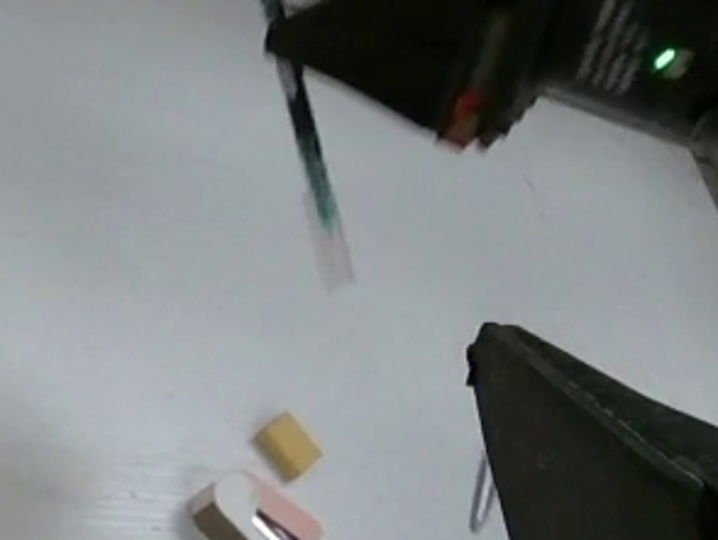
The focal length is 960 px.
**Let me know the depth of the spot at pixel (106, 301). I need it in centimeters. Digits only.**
51.9

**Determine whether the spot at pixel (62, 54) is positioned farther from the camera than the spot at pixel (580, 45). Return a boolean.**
True

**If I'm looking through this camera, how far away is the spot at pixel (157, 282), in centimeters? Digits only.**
54.6

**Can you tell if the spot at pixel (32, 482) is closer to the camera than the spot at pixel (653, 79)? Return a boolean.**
False

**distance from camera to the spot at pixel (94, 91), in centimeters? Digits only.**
59.5

